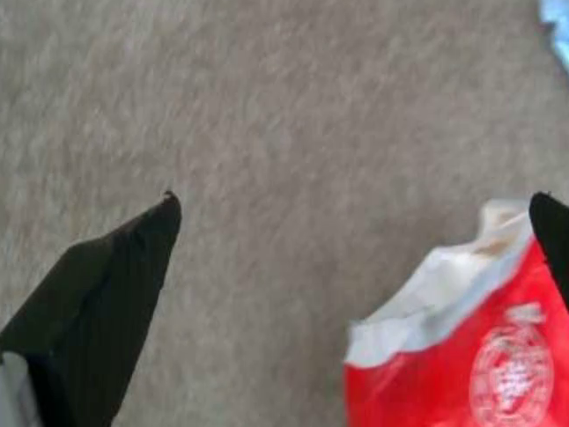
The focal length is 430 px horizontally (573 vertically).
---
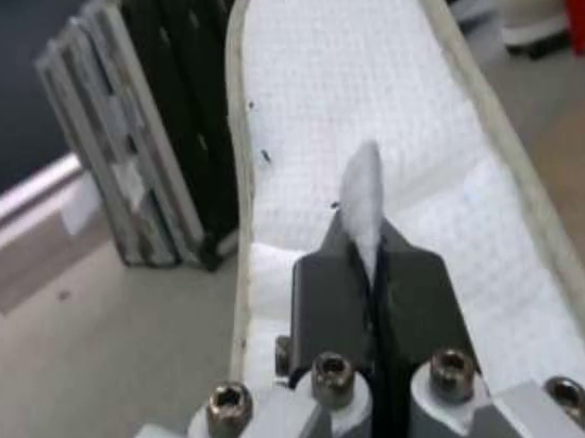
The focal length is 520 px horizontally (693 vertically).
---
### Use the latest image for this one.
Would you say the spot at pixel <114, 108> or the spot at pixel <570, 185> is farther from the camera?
The spot at pixel <114, 108>

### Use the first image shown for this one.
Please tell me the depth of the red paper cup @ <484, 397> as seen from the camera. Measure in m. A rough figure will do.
0.19 meters

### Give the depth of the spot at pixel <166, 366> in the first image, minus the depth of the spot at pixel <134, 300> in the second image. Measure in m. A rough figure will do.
-1.50 meters

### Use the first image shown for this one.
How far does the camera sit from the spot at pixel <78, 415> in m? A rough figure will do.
0.08 meters

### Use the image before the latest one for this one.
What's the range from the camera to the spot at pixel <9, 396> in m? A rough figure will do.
0.07 meters

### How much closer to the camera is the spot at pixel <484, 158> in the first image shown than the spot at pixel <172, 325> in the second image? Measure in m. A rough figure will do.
1.18 meters

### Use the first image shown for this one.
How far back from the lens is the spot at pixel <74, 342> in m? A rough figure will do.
0.08 meters

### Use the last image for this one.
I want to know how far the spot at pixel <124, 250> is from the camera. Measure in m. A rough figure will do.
2.01 meters

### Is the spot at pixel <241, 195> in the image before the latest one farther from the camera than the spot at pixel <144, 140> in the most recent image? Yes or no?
No

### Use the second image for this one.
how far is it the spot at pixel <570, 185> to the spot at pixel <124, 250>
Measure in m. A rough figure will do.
1.55 meters

